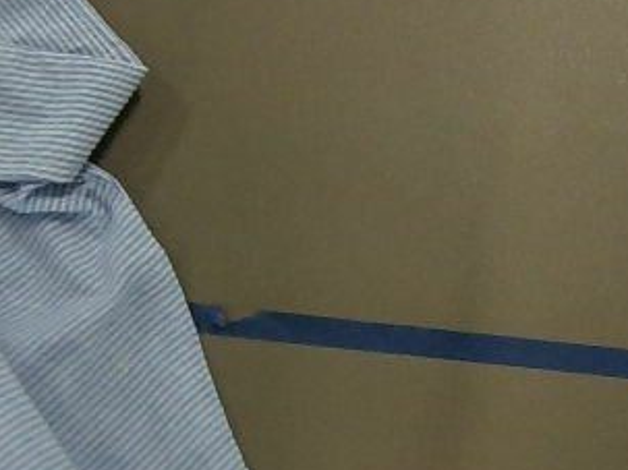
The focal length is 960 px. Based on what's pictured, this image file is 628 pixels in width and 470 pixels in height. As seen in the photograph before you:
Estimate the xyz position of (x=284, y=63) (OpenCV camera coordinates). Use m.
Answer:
(-0.010, -0.060, 0.337)

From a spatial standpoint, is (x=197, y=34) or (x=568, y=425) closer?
(x=568, y=425)

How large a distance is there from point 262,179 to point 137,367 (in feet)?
0.24

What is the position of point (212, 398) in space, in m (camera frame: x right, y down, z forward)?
(-0.032, 0.052, 0.315)

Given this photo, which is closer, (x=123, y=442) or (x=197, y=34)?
(x=123, y=442)

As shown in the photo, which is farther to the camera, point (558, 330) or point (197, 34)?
point (197, 34)

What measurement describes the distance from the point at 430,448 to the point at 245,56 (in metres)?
0.15

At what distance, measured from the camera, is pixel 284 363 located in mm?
320

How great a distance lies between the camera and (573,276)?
1.047ft

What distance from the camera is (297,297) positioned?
0.32 m

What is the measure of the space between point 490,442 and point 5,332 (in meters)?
0.16

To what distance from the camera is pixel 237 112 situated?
13.17 inches

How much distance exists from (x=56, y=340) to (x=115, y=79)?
8.8cm

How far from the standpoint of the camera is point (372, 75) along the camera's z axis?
0.33 meters

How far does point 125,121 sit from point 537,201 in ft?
0.47

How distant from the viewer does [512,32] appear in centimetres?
33.5

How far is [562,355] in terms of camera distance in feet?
1.03

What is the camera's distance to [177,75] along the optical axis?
33.8 cm

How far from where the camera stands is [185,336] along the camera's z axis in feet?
1.04

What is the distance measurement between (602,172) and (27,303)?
19.5 centimetres

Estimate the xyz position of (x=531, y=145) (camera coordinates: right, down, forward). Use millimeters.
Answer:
(76, -31, 327)
